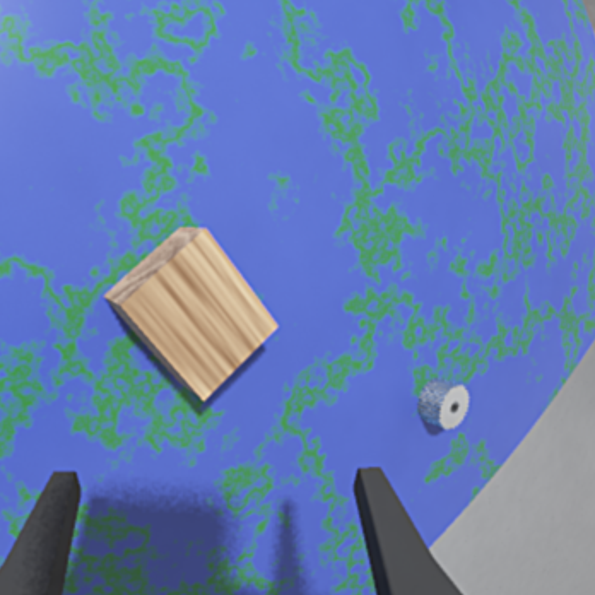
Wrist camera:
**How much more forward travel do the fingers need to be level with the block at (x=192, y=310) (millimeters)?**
62 mm

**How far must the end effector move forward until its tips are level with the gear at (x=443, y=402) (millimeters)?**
97 mm

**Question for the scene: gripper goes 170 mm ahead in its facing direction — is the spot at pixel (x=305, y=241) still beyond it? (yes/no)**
no

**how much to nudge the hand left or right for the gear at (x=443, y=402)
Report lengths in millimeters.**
right: 111 mm

